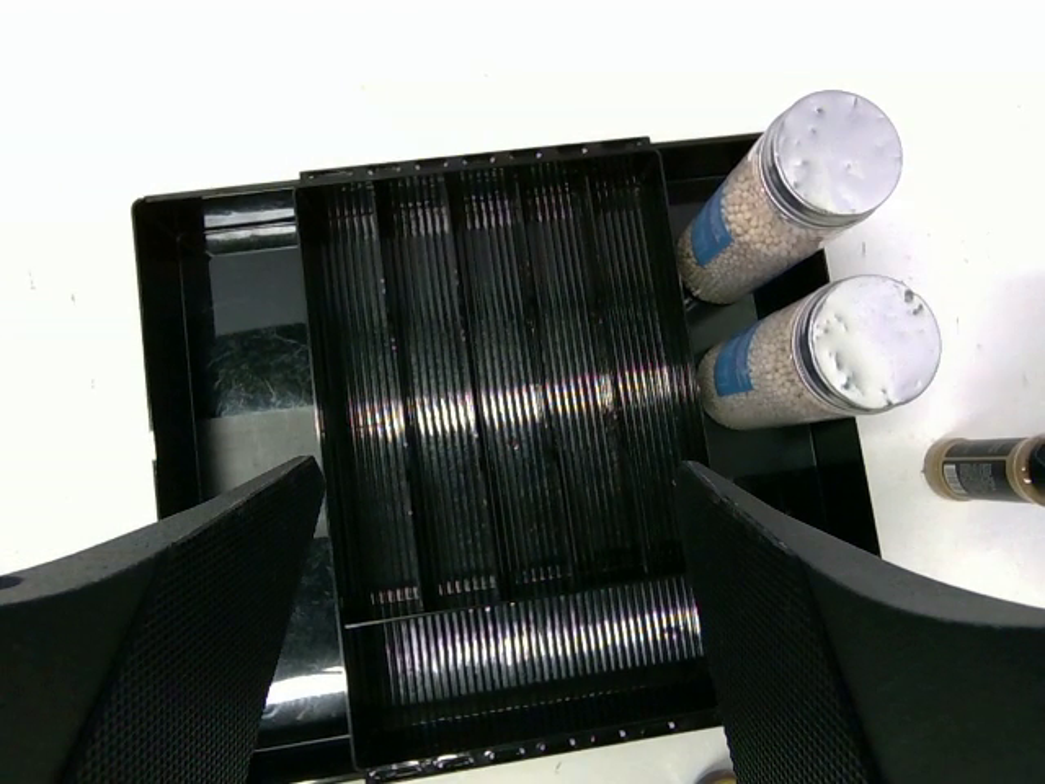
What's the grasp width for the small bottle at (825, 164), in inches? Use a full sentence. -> The real width of the small bottle at (825, 164) is roughly 2.1 in.
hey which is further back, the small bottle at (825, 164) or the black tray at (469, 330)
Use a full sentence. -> Comparing the black tray at (469, 330) and the small bottle at (825, 164), the more distant object is the black tray.
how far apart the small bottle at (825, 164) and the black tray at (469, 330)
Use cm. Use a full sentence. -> The vector from the small bottle at (825, 164) to the black tray at (469, 330) has a length of 21.2 cm.
